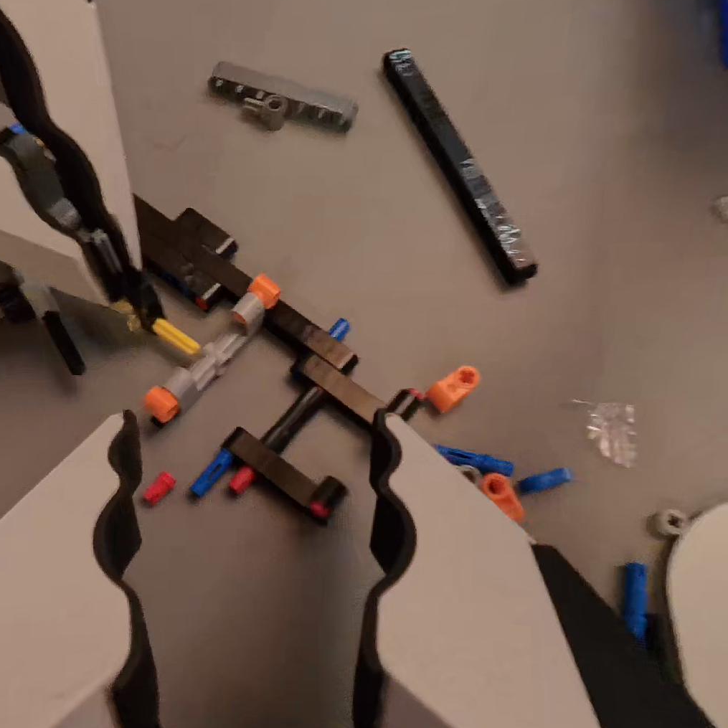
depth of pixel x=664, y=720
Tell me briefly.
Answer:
2.6 inches or so.
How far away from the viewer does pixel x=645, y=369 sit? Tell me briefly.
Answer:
Roughly 8.2 inches from the viewpoint.
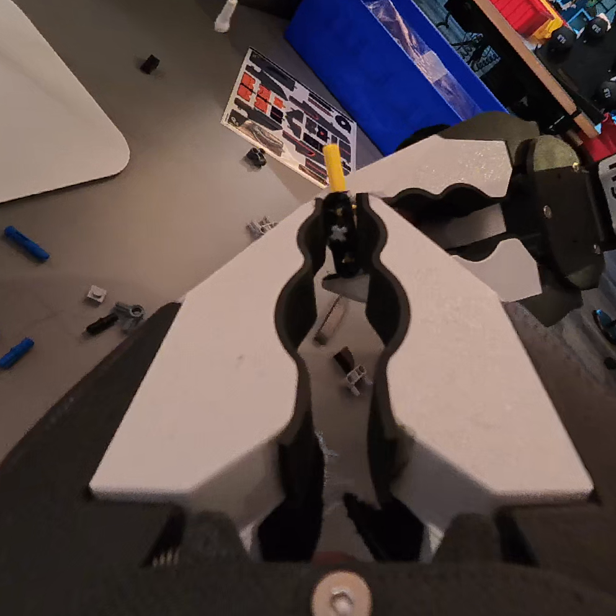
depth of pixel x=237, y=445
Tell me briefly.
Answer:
2.8 inches or so.
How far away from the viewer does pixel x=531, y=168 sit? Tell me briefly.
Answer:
Roughly 8.1 inches from the viewpoint.
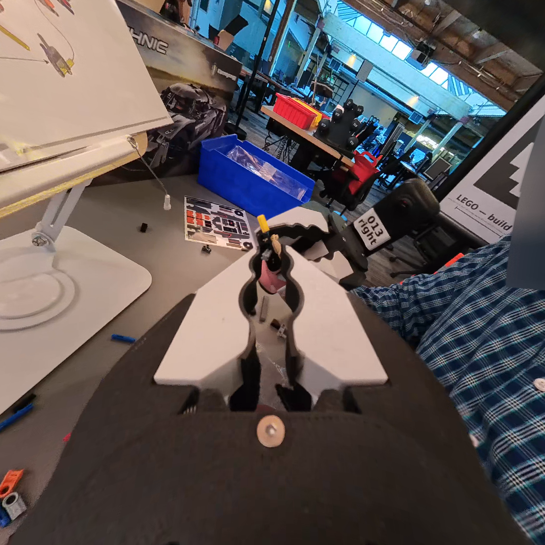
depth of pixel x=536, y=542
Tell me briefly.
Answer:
6.1 inches or so.
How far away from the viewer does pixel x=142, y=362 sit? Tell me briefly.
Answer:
Roughly 2.7 inches from the viewpoint.
